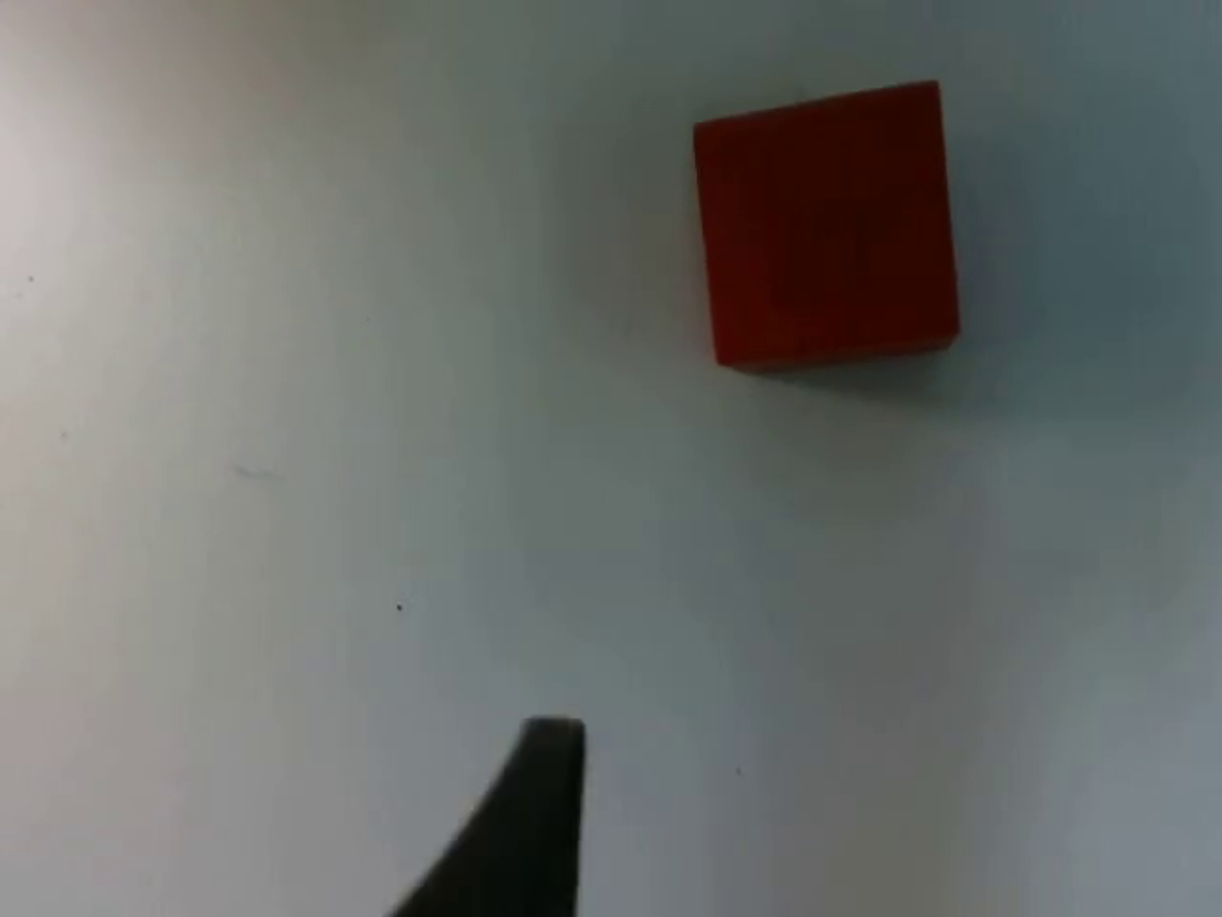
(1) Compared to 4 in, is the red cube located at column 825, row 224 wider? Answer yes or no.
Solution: No
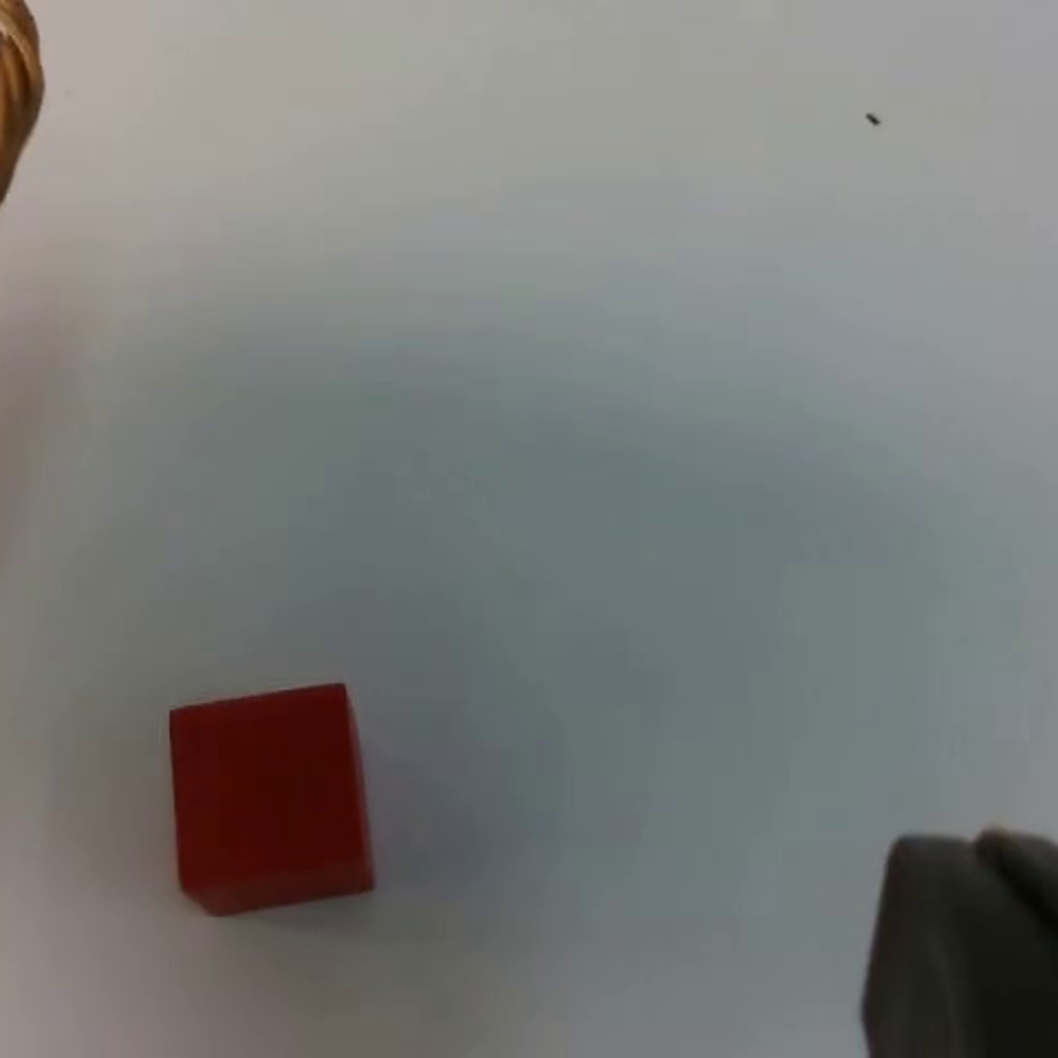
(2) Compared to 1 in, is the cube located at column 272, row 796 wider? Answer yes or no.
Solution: Yes
